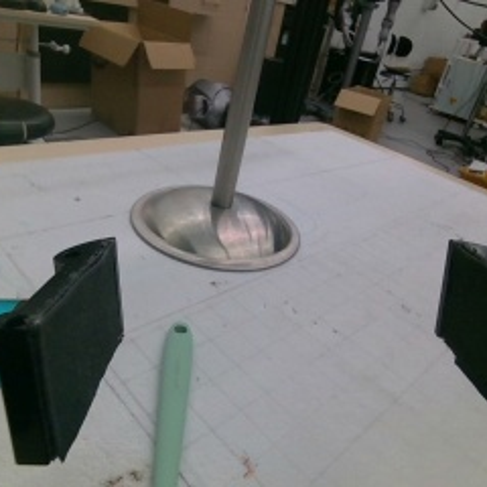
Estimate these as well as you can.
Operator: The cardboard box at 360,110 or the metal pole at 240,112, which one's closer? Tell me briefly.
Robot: It's the metal pole.
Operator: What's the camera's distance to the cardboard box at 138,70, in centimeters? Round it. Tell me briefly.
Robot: Maybe 216cm.
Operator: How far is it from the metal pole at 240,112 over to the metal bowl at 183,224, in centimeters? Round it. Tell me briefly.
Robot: The distance is about 10cm.
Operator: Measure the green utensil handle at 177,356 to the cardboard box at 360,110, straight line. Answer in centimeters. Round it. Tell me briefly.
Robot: Close to 299cm.
